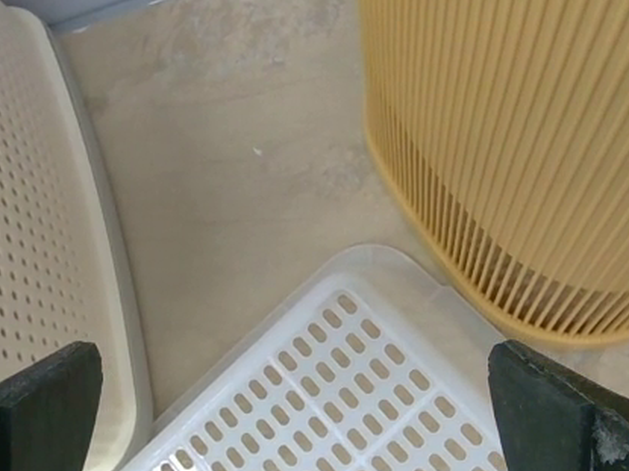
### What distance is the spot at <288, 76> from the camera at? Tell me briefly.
18.3 inches or so.

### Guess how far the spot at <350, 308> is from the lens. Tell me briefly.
About 11.8 inches from the camera.

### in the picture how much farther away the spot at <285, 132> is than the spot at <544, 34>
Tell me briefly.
About 10.2 inches further away.

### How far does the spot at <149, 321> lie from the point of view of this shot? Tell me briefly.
The spot at <149, 321> sits about 16.9 inches away.

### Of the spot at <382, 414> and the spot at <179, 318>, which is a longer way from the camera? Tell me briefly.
Farther: the spot at <179, 318>

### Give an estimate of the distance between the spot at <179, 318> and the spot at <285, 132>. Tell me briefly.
Approximately 5.7 inches.

